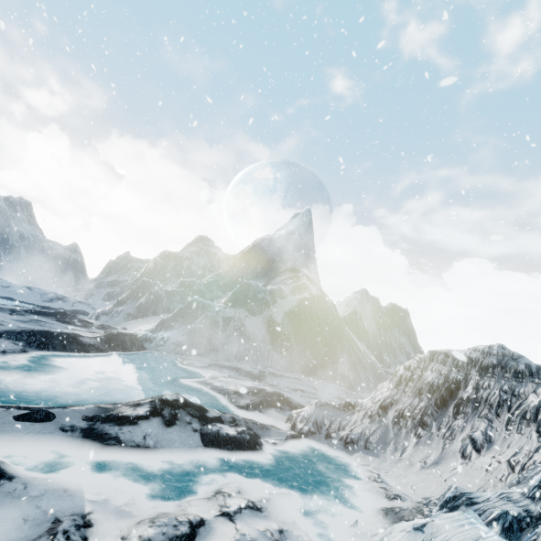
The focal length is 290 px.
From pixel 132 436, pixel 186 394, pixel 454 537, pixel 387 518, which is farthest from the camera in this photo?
pixel 186 394

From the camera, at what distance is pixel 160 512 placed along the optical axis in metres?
5.25

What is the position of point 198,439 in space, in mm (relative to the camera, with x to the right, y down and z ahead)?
(-2117, 4973, 8511)

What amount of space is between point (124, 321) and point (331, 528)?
3716cm

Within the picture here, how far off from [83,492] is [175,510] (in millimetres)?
1708

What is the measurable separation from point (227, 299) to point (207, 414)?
29.1 m

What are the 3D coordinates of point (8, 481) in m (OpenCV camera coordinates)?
(-4.46, 3.62, 4.95)

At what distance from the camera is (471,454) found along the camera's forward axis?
31.1 ft

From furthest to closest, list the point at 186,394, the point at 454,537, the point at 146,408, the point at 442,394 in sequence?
the point at 186,394, the point at 442,394, the point at 146,408, the point at 454,537

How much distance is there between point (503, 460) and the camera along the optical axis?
29.0ft

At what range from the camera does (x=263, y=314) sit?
37.6 metres

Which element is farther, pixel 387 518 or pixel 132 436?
pixel 132 436

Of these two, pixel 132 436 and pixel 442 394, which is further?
pixel 442 394

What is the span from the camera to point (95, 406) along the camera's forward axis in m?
8.73

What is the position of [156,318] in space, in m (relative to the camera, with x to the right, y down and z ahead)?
(-15.24, 6.51, 39.20)

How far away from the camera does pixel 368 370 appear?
1422 inches

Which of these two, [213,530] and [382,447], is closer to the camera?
[213,530]

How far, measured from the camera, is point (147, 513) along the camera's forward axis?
16.8ft

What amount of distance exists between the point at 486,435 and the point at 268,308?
3010 centimetres

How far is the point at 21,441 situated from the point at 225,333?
26578 mm

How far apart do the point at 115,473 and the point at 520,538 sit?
8.26 meters

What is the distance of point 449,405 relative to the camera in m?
11.4

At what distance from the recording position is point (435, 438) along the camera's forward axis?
10.6m
